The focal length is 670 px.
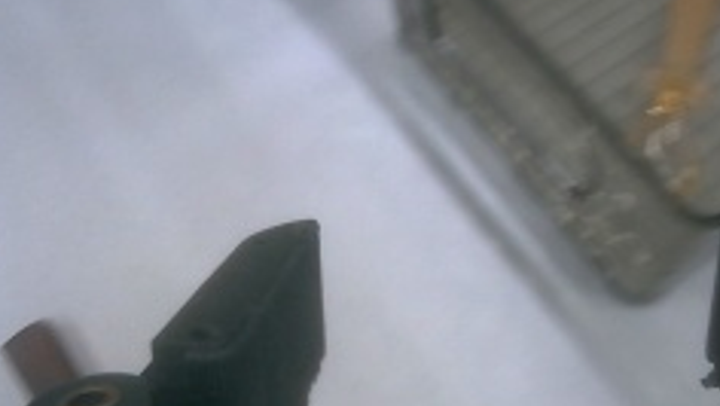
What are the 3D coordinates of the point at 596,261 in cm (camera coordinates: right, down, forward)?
(8.0, 2.0, 21.7)

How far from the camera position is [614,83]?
0.25 metres

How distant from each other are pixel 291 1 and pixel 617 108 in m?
0.15

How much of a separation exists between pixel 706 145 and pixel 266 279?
0.21 meters

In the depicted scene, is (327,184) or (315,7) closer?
(327,184)

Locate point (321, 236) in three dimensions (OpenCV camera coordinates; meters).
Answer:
(-0.013, 0.012, 0.247)

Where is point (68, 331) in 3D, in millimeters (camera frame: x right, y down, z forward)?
(-100, 45, 247)

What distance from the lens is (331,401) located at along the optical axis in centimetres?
22.2

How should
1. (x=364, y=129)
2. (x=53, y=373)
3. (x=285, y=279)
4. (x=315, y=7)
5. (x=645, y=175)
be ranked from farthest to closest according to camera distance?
(x=315, y=7) → (x=364, y=129) → (x=53, y=373) → (x=645, y=175) → (x=285, y=279)

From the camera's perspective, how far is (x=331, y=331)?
0.23 meters

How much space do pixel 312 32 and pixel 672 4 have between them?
149 millimetres

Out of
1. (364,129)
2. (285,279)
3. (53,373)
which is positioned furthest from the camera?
(364,129)

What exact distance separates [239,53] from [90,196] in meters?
0.08

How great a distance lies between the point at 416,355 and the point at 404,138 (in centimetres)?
8.4

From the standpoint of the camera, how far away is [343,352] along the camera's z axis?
228 millimetres

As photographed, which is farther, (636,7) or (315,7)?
(315,7)

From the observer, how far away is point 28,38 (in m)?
0.31

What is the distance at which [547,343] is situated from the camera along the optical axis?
218 mm

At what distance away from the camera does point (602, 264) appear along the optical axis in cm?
21.4

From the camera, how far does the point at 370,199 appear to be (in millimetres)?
250

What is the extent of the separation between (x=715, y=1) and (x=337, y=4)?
0.16m

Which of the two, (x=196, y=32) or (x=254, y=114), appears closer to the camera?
(x=254, y=114)

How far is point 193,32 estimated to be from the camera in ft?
0.97
